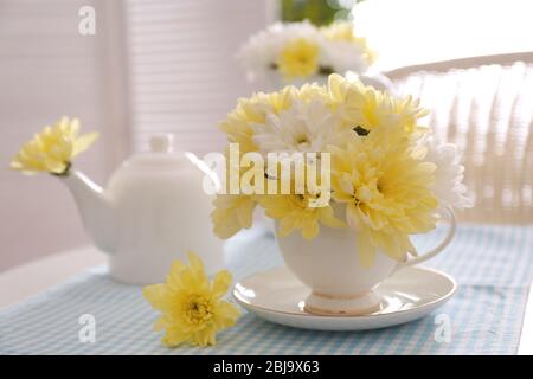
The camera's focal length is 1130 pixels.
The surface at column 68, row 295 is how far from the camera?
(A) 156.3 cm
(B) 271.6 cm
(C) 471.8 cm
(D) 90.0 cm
D
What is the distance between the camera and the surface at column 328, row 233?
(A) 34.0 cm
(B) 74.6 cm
B
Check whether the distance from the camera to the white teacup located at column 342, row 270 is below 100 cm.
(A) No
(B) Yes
B
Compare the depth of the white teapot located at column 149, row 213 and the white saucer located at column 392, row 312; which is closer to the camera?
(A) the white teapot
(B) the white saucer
B
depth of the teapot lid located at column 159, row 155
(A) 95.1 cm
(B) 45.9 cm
A
